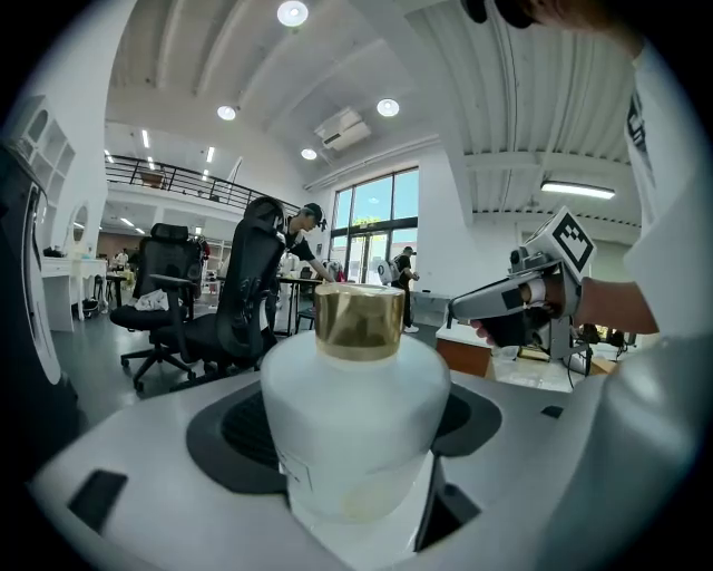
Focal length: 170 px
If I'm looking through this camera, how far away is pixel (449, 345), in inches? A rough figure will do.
40
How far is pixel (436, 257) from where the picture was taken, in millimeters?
3473
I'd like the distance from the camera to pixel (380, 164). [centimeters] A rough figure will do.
426
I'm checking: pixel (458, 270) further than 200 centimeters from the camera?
yes
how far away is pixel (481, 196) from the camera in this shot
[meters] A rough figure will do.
2.37
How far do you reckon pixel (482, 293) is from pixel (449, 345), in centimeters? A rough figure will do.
109
